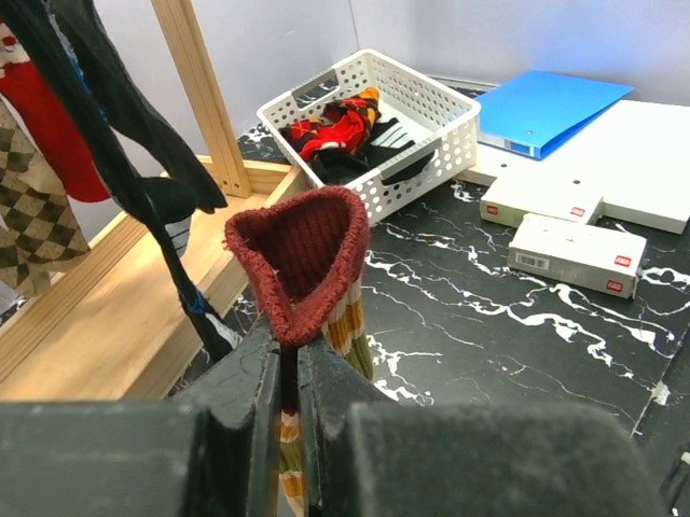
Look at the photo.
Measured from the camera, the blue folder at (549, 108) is 67.9cm away.
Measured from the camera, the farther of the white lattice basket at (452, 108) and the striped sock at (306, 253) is the white lattice basket.
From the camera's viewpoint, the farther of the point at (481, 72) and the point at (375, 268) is the point at (481, 72).
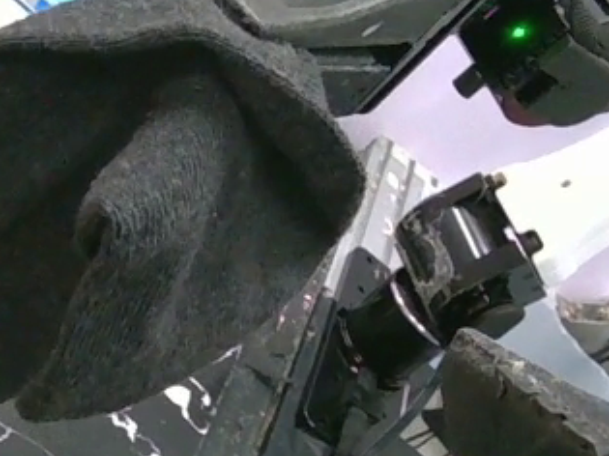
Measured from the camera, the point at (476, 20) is 33.4cm away.
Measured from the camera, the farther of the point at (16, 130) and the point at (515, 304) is the point at (515, 304).
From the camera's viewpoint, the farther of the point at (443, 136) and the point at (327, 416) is the point at (443, 136).
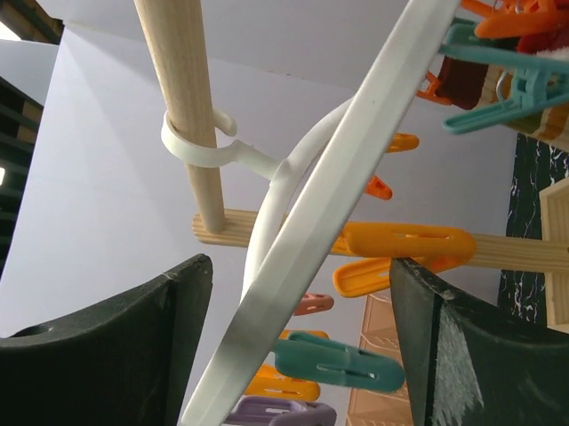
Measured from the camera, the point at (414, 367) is 11.0cm away.
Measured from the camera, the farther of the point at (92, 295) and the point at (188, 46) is the point at (92, 295).
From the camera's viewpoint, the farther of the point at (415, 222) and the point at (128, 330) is the point at (415, 222).
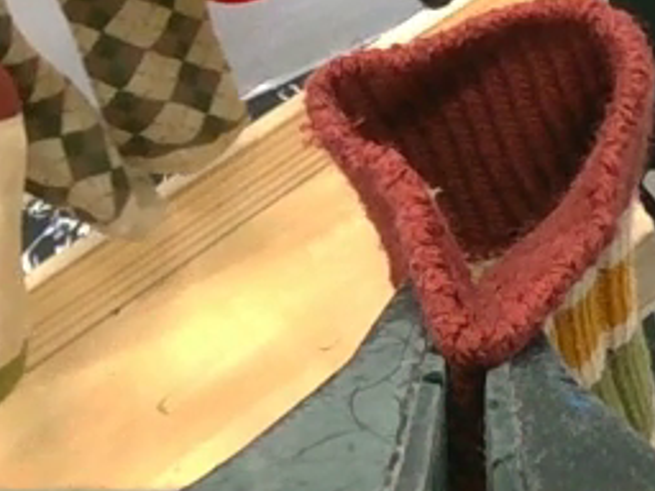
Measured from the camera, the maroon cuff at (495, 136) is 14.7cm away.
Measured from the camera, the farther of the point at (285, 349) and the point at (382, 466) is the point at (285, 349).
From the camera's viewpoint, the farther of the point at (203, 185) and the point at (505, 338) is the point at (203, 185).
